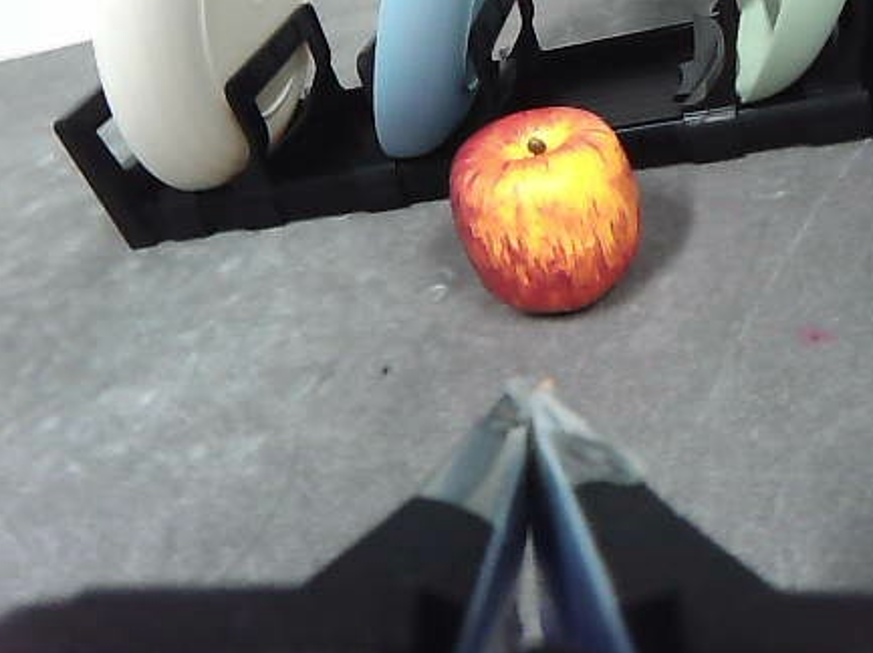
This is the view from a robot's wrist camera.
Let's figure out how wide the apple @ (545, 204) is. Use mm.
67 mm or so.

